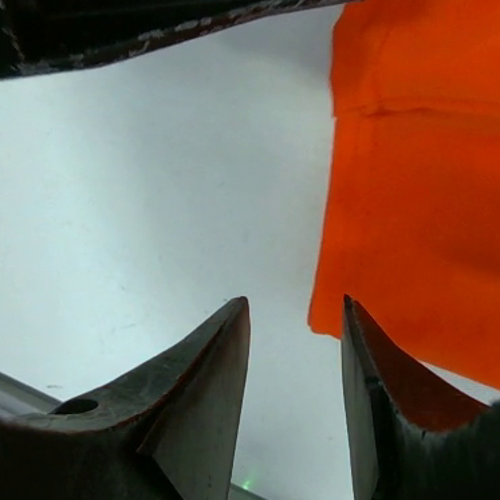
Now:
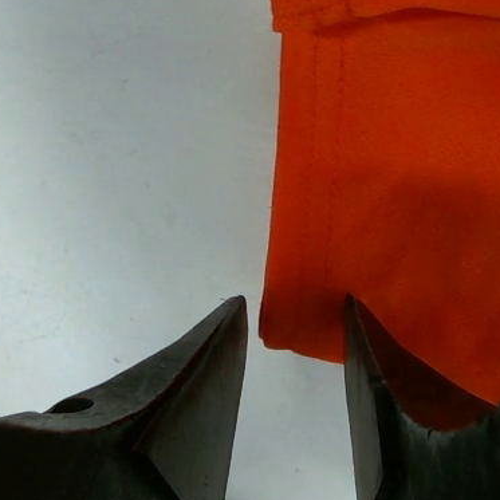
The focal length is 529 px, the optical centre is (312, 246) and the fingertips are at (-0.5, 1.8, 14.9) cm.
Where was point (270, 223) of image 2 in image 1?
[320, 244]
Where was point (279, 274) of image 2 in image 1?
[325, 280]
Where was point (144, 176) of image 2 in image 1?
[226, 204]
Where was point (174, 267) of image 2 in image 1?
[244, 272]
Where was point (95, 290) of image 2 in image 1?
[179, 288]
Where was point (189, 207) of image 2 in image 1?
[259, 227]
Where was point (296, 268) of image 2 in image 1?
[339, 277]
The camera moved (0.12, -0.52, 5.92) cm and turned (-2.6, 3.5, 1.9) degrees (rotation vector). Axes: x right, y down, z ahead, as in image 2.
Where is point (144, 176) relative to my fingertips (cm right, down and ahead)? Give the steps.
Match in image 1: (226, 204)
Lens distortion: small
Without the rotation = (226, 204) rotated by (2.6, -3.5, -1.9) degrees = (190, 183)
Parallax in x = 190 - 144 = 46 px
Pixels from centre = 190 - 312 = -122 px
Depth = (focal length × move right - pixels from centre × move ahead) / parallax = (529 × 0.12 - (-122) × 5.92) / 46 = (63.48 - (-722.24)) / 46 = 785.72 / 46 = 17.1 cm
Right of the camera = (x - centre x) × depth / focal length = (144 - 312) × 17.1 / 529 = -5.4 cm
Down from the camera = (y - centre y) × depth / focal length = (176 - 246) × 17.1 / 529 = -2.3 cm
From the fingertips = (right, down, depth) - fingertips = (-5.4, -2.3, 17.1) - (-0.5, 1.8, 14.9) = (-4.9, -4.1, 2.2) cm
Between the fingers? no
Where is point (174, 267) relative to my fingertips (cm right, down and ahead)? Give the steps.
Match in image 1: (244, 272)
Lens distortion: small
Without the rotation = (244, 272) rotated by (2.6, -3.5, -1.9) degrees = (211, 251)
Parallax in x = 211 - 174 = 37 px
Pixels from centre = 211 - 312 = -101 px
Depth = (focal length × move right - pixels from centre × move ahead) / parallax = (529 × 0.12 - (-101) × 5.92) / 37 = (63.48 - (-597.92)) / 37 = 661.4 / 37 = 17.9 cm
Right of the camera = (x - centre x) × depth / focal length = (174 - 312) × 17.9 / 529 = -4.7 cm
Down from the camera = (y - centre y) × depth / focal length = (267 - 246) × 17.9 / 529 = 0.7 cm
From the fingertips = (right, down, depth) - fingertips = (-4.7, 0.7, 17.9) - (-0.5, 1.8, 14.9) = (-4.2, -1.1, 3.0) cm
Between the fingers? no
